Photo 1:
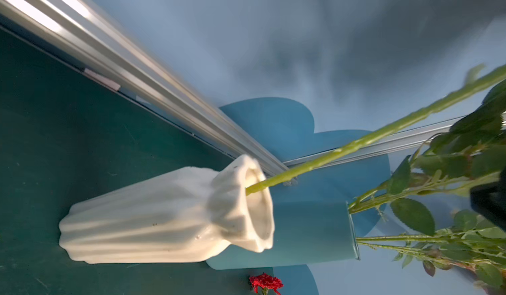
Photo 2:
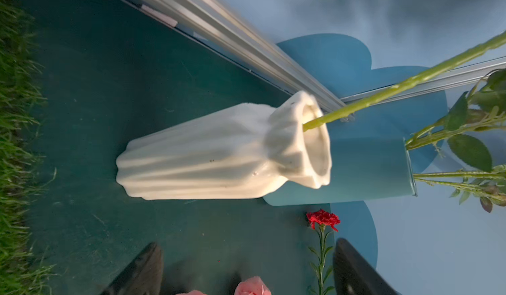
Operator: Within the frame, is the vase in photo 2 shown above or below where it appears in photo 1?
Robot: Above.
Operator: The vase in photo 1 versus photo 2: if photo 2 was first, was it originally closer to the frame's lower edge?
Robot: No.
